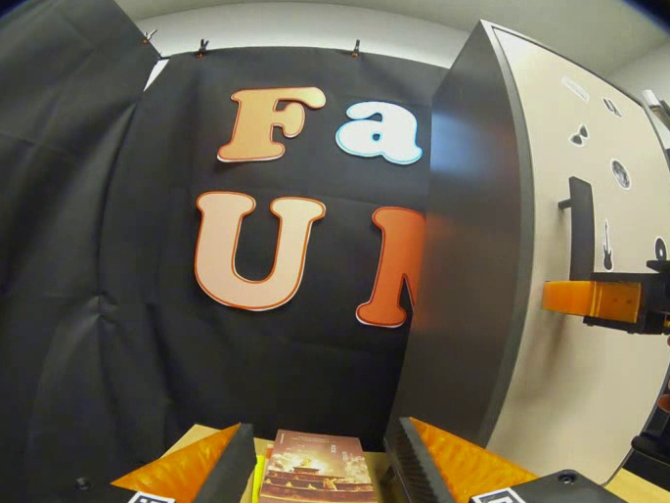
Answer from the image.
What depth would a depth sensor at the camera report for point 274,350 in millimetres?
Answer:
About 670 millimeters
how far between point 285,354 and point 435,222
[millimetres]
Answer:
About 451 millimeters
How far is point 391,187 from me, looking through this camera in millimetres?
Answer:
About 747 millimeters
